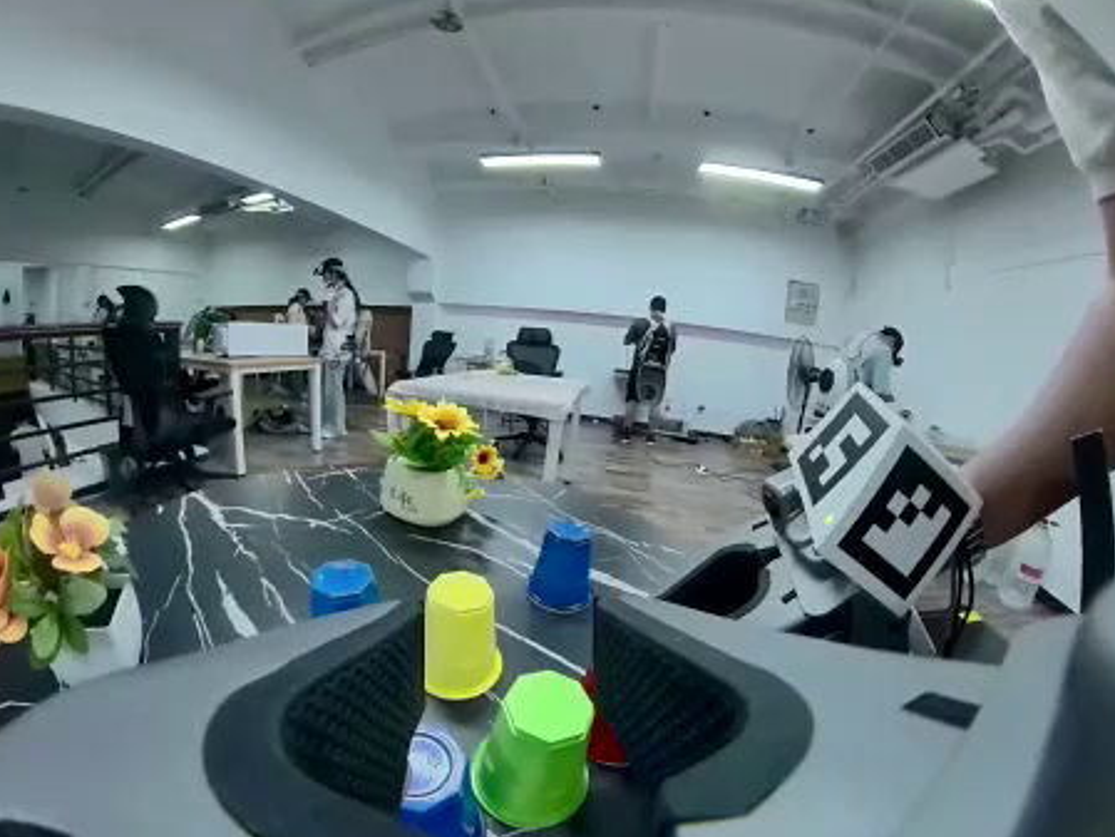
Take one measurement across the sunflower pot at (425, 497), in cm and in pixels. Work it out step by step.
Actual span ≈ 12.0 cm
Opposite edges: (383, 484), (465, 505)
Apparent span = √((465 − 383)² + (505 − 484)²) = 85 px
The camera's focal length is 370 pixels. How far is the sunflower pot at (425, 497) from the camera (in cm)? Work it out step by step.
Depth = focal length × actual span / apparent span = 370 × 12.0 / 85 = 52.2 cm
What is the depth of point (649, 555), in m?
0.48
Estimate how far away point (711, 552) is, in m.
0.23
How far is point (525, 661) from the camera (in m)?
0.29
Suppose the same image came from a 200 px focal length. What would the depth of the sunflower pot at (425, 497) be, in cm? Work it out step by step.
Depth = focal length × actual span / apparent span = 200 × 12.0 / 85 = 28.2 cm
